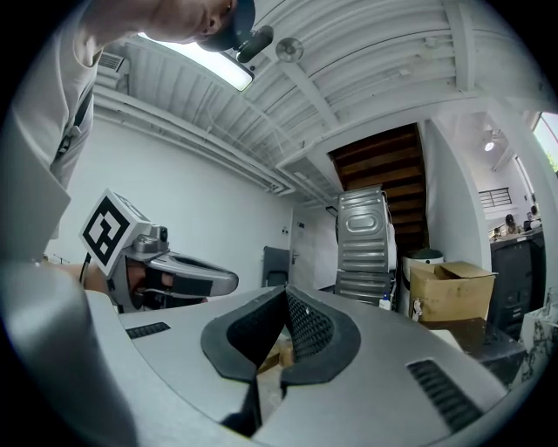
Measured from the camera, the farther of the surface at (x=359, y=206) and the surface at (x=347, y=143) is the surface at (x=347, y=143).
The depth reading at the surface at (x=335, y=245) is 438 cm.
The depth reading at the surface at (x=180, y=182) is 147 cm.
